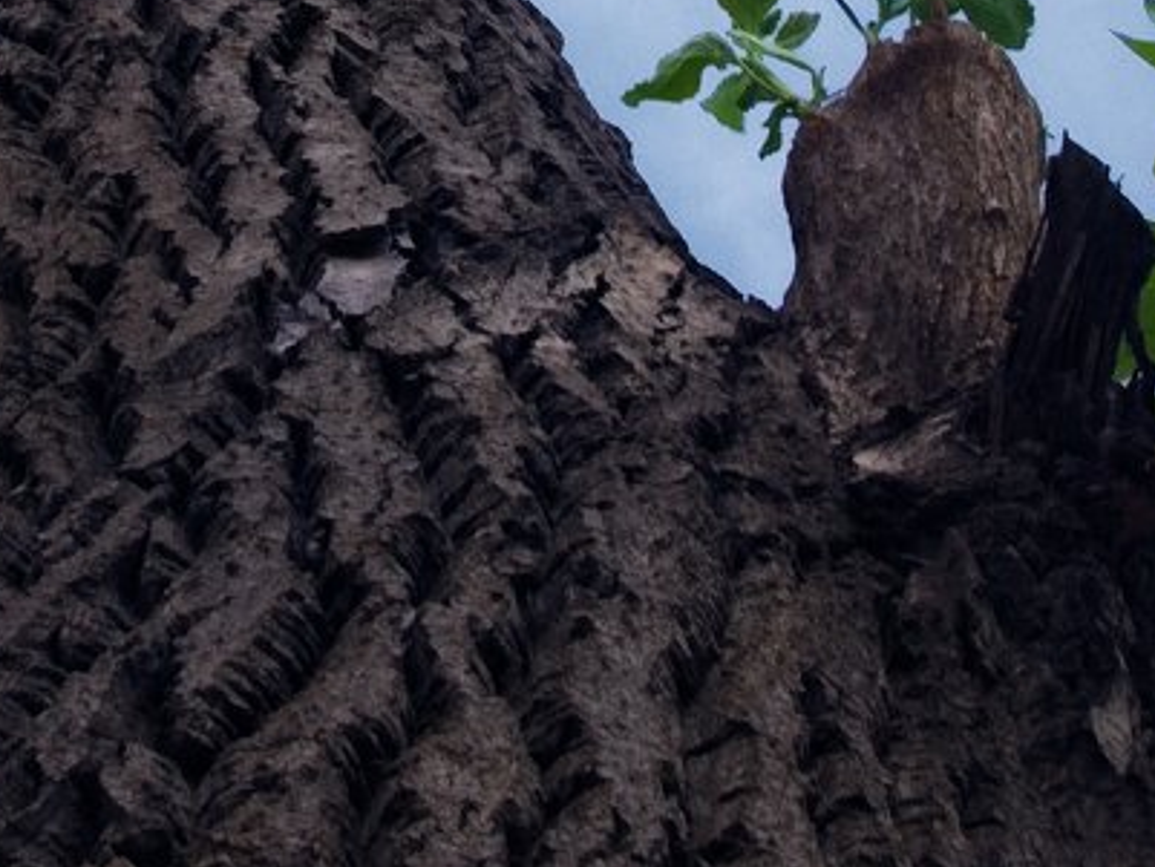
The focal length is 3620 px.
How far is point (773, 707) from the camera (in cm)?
112.4
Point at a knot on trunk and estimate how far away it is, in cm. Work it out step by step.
Position in the image: (911, 223)
Opposite edges: (877, 421), (951, 24)
Span in pixels = √((951 - 877)² + (421 - 24)²) = 404 px
Actual span ≈ 15.3 cm
Depth = focal length · actual span / span in pixels = 3620 · 15.3 / 404 = 137.1 cm
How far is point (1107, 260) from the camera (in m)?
1.23
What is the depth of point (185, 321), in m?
1.25
